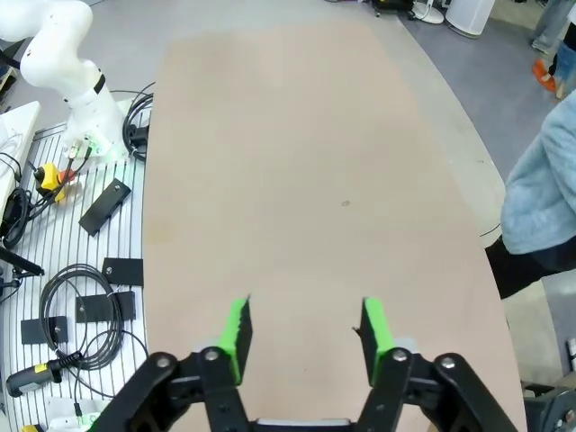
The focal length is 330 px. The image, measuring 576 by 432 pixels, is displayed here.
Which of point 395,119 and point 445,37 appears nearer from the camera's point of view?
point 395,119

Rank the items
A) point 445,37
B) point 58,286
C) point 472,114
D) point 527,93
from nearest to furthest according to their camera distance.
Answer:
point 58,286
point 472,114
point 527,93
point 445,37

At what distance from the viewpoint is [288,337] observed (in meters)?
0.455

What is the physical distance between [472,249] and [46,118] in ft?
8.062

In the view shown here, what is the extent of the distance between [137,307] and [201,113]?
42.8 centimetres

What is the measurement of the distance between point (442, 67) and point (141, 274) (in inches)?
96.24

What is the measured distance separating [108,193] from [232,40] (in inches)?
19.98

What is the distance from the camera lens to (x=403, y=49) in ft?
6.939

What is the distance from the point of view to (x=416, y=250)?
1.688 ft

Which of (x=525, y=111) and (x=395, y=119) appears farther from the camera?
(x=525, y=111)

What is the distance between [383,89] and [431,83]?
1.654 meters

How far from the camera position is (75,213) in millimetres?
696

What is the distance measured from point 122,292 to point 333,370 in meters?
0.457

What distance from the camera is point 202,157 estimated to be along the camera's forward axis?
0.587m

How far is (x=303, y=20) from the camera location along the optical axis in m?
2.218

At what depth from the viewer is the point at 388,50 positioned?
2087 mm

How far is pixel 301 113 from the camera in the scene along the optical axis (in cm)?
63.7

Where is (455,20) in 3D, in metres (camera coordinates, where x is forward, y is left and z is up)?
(2.252, -1.540, 1.883)

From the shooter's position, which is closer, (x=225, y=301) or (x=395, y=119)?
(x=225, y=301)

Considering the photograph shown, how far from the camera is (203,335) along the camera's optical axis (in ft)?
1.487

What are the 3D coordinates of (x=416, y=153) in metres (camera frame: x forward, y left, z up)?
(0.600, -0.255, 0.142)

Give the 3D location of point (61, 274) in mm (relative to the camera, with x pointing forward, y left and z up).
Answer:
(626, 541, -118)

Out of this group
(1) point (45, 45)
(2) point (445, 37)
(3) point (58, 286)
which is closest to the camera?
(1) point (45, 45)
